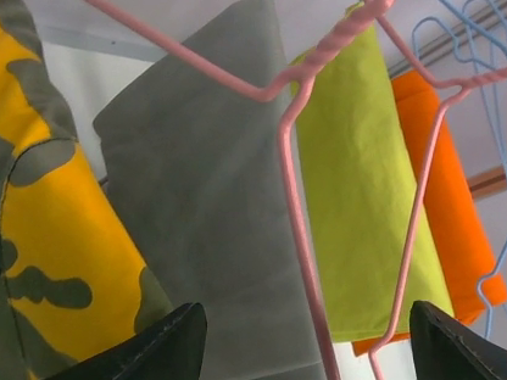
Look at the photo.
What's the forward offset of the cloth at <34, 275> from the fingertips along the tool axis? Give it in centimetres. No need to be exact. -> 6
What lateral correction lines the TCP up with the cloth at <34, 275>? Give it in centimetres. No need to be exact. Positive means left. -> +13
